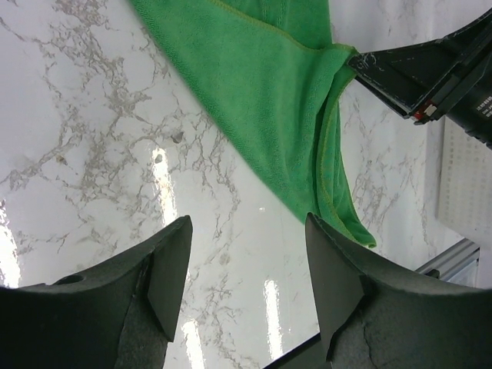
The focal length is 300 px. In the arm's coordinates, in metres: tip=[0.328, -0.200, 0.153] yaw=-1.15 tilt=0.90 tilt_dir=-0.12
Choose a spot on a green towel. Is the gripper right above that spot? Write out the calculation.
Green towel: at (260, 61)
Spot straight below the gripper: (161, 187)
Error right in the picture ≈ 0.094 m
Error up in the picture ≈ 0.116 m
Picture right, in the arm's axes = (cos(yaw), sin(yaw)) = (cos(-1.15), sin(-1.15)) = (0.408, -0.913)
Picture up, in the arm's axes = (-sin(yaw), cos(yaw)) = (0.913, 0.408)
Move = error right · picture right + error up · picture up = 0.094 · (0.408, -0.913) + 0.116 · (0.913, 0.408) = (0.144, -0.038) m
Goal = tip + move = (0.328, -0.200) + (0.144, -0.038) = (0.472, -0.238) m
Length of the move = √(0.144² + (-0.038)²) = 0.149 m
Lined up (within 0.02 m)? 0.149 ≥ 0.02, so no
